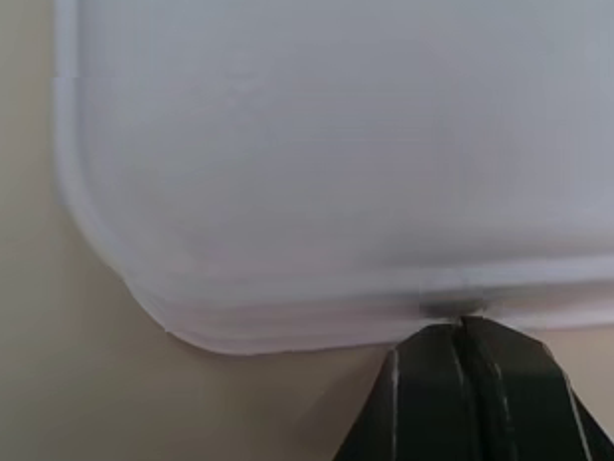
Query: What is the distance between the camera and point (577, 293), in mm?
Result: It's roughly 89 millimeters from the lens.
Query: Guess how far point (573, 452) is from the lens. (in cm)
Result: About 6.2 centimeters.
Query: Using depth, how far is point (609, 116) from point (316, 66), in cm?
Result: Best guess: 3.3 centimeters.
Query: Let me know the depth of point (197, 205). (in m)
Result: Its depth is about 0.083 meters.
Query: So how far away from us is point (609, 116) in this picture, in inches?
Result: Looks like 3.4 inches.
